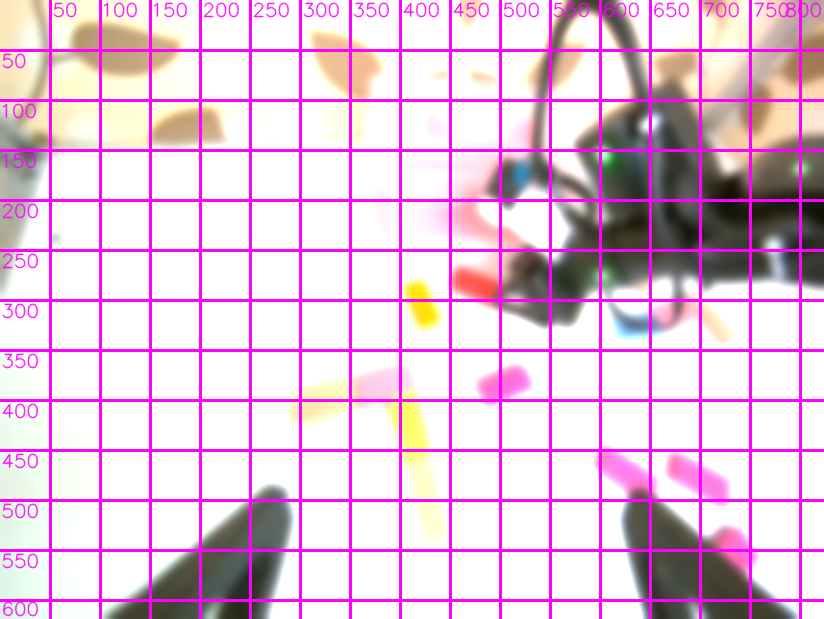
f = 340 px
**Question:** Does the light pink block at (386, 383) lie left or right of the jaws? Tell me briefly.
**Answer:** My answer: left.

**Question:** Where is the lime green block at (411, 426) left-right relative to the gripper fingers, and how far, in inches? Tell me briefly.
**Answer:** 1.8 inches left.

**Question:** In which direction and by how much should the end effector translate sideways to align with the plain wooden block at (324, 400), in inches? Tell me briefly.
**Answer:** Approximately 5.1 inches left.

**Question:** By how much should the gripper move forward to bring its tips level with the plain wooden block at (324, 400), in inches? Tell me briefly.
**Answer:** Close to 7.7 inches.

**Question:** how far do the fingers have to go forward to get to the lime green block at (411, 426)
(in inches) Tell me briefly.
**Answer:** About 7.3 inches along the axis.

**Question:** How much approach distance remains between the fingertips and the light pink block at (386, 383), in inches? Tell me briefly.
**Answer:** Looks like 8.5 inches.

